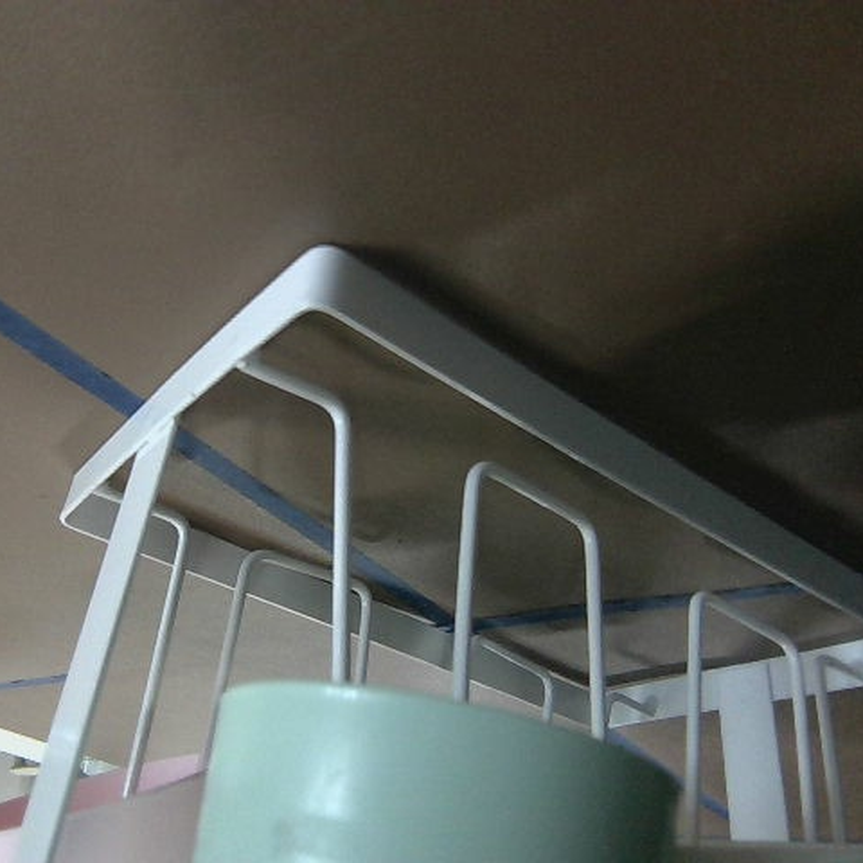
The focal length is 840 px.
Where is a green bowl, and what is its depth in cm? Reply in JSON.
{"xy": [356, 774], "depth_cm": 10.2}
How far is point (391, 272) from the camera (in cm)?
15.5
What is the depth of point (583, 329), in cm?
16.1
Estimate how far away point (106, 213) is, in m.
0.15
